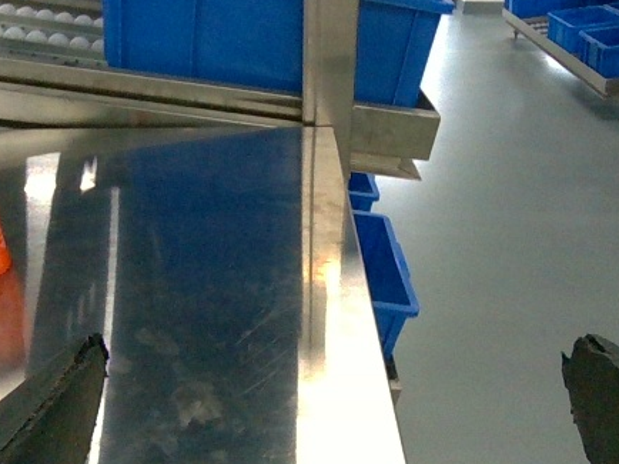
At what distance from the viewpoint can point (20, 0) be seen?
1097 millimetres

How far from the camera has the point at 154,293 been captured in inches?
17.47

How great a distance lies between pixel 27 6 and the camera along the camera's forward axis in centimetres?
110.0

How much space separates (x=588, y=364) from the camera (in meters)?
0.095

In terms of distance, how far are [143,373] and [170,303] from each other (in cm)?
7.4

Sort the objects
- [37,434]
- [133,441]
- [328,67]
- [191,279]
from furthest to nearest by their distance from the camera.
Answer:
[328,67] > [191,279] > [133,441] > [37,434]

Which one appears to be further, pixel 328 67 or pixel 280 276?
pixel 328 67

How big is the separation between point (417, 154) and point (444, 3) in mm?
207

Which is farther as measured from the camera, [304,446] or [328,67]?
[328,67]

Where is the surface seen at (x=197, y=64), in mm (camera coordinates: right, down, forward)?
(-160, -237, 800)

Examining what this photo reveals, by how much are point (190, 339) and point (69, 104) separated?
1.554 ft

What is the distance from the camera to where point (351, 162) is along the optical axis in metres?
0.832

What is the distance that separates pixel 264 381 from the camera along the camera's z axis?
1.209ft

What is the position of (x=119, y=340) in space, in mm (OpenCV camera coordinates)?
(-134, 76, 395)

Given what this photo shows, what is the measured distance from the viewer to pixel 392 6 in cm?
75.3

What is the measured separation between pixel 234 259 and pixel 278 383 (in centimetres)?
14.8

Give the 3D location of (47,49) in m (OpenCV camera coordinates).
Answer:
(-0.425, -0.297, 0.896)

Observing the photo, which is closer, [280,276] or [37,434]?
[37,434]

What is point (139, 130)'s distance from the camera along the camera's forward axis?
73.1cm

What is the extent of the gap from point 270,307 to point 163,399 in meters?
0.112

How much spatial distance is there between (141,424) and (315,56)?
1.654 feet

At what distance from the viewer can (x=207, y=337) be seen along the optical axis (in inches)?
15.81

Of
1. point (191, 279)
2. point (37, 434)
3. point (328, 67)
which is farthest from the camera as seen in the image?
point (328, 67)
